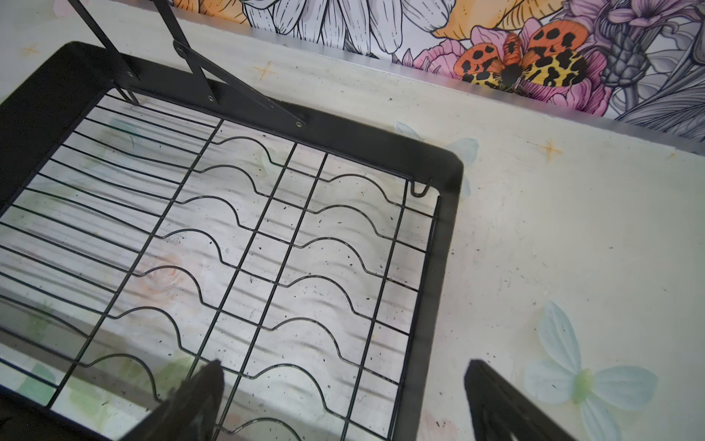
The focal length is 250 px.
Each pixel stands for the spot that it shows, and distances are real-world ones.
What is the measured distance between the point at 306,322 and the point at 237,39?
1.255 ft

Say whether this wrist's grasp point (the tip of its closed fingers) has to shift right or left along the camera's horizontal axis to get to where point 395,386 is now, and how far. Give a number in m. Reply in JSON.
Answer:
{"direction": "right", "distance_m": 0.043}

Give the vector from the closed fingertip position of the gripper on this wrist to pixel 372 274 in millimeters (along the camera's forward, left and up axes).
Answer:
(143, -27, 14)

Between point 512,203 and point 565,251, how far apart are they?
68 mm

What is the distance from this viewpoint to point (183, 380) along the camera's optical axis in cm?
21.2

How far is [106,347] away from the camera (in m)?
0.220

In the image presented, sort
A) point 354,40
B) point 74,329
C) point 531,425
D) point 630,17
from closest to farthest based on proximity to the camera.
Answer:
point 531,425 < point 74,329 < point 630,17 < point 354,40

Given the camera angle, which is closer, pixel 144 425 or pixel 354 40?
pixel 144 425

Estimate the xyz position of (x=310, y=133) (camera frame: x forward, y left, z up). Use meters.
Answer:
(0.246, 0.035, 0.093)

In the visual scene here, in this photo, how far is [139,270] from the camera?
0.239 metres

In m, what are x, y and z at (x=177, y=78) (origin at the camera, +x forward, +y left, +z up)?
(0.246, 0.167, 0.145)

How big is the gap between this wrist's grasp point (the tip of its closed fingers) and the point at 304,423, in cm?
14.7

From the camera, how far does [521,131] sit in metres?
0.308

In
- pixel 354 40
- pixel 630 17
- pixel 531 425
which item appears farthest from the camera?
pixel 354 40

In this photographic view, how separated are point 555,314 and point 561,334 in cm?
1.7

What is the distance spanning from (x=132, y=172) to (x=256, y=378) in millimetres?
248

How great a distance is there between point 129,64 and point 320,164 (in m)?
0.214

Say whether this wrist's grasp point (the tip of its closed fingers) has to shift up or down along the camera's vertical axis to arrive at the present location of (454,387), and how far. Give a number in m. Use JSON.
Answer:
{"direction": "down", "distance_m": 0.075}

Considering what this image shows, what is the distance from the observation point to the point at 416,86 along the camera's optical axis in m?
0.330

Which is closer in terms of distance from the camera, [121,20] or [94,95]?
[94,95]

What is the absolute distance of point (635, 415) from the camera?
211 millimetres

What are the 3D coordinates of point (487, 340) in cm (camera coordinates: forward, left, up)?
(22.8, -13.2, -9.2)

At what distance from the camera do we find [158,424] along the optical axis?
0.065 metres

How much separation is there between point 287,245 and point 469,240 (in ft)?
0.617

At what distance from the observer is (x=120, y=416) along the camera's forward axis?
0.205 m

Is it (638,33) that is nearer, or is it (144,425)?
(144,425)

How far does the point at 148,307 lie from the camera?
21.2 centimetres
